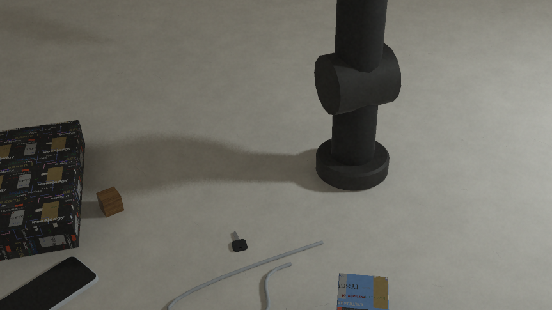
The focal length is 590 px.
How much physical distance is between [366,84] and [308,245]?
0.256 m

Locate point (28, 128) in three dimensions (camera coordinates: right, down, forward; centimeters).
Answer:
(-45.0, -4.8, 107.6)

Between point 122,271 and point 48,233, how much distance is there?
12.5 centimetres

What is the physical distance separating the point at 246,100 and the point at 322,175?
0.320 m

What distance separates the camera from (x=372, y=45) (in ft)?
2.839

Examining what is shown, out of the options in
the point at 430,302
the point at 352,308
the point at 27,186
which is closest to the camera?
the point at 352,308

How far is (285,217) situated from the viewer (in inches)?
36.99

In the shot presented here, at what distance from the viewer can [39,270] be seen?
858 mm

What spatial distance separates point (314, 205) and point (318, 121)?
0.845 feet

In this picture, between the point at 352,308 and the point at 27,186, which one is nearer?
the point at 352,308

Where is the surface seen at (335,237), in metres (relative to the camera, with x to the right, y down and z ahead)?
(0.090, 0.125, 0.898)

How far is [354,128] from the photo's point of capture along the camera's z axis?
946 millimetres

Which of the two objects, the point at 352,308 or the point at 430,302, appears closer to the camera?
the point at 352,308

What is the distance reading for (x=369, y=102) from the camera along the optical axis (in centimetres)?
91.3

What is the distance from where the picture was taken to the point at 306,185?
1.006 meters

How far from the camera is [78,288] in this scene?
0.817 metres

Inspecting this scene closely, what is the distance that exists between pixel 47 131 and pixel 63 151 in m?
0.081

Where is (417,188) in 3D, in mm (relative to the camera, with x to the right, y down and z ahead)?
(236, 55, 990)

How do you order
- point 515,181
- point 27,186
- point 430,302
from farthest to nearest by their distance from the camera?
point 515,181 > point 27,186 > point 430,302

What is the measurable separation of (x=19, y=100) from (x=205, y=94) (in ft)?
1.319

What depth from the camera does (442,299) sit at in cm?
79.3

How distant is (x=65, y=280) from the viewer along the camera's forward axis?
0.829 meters
